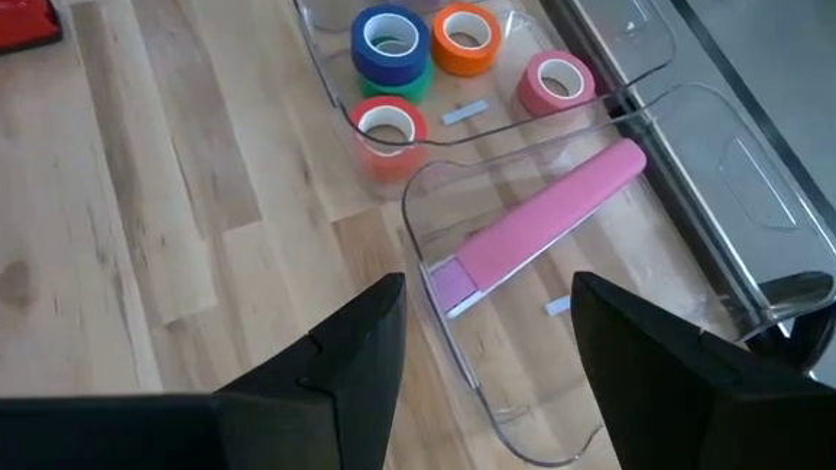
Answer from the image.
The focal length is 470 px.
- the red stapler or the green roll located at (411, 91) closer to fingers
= green roll
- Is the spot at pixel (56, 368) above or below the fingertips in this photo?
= below
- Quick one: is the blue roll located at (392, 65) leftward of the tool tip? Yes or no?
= yes
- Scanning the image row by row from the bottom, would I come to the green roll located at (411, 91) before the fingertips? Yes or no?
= no
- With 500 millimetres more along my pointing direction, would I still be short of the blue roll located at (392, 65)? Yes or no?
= no
